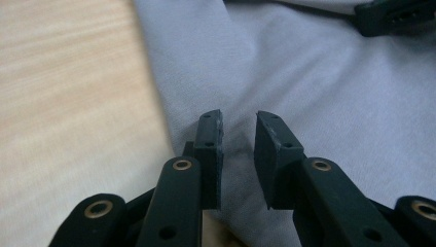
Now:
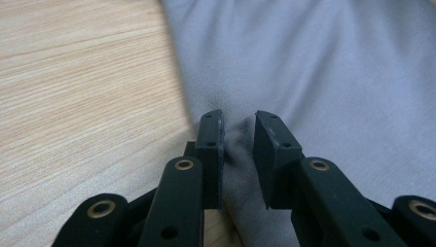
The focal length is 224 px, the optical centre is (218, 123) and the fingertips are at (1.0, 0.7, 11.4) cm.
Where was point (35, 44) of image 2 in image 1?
[12, 38]
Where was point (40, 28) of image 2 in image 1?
[17, 21]
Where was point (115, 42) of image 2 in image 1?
[92, 34]
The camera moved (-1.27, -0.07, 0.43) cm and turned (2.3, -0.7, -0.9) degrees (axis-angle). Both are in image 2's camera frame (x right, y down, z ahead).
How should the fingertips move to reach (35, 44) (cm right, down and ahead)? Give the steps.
Same point in image 1: (12, 38)
Lens distortion: small
Without the rotation = (12, 38) rotated by (-2.3, 0.7, 0.9) degrees = (21, 46)
Disparity in x = 21 − 35 = -14 px
Pixels from centre = 21 − 218 = -197 px
Depth = (focal length × move right − pixels from centre × move ahead) ÷ disparity = (224 × (-1.27) − (-197) × 0.43) ÷ (-14) = (-284.48 − (-84.71)) ÷ (-14) = -199.77 ÷ (-14) = 14.3 cm
Right of the camera = (x − centre x) × depth ÷ focal length = (35 − 218) × 14.3 ÷ 224 = -11.7 cm
Down from the camera = (y − centre y) × depth ÷ focal length = (44 − 123) × 14.3 ÷ 224 = -5.0 cm
Offset = (right, down, depth) − fingertips = (-11.7, -5.0, 14.3) − (1.0, 0.7, 11.4) = (-12.7, -5.7, 2.9) cm
Is that point where the fingertips would close? no
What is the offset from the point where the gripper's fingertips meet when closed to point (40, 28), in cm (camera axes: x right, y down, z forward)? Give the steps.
Same point in image 1: (17, 21)
Lens distortion: small
Without the rotation = (17, 21) rotated by (-2.3, 0.7, 0.9) degrees = (27, 30)
Disparity in x = 27 − 40 = -13 px
Pixels from centre = 27 − 218 = -191 px
Depth = (focal length × move right − pixels from centre × move ahead) ÷ disparity = (224 × (-1.27) − (-191) × 0.43) ÷ (-13) = (-284.48 − (-82.13)) ÷ (-13) = -202.35 ÷ (-13) = 15.6 cm
Right of the camera ≈ -12.5 cm
Down from the camera ≈ -6.7 cm
Offset = (right, down, depth) − fingertips = (-12.5, -6.7, 15.6) − (1.0, 0.7, 11.4) = (-13.5, -7.4, 4.2) cm
Is that point where the fingertips would close? no
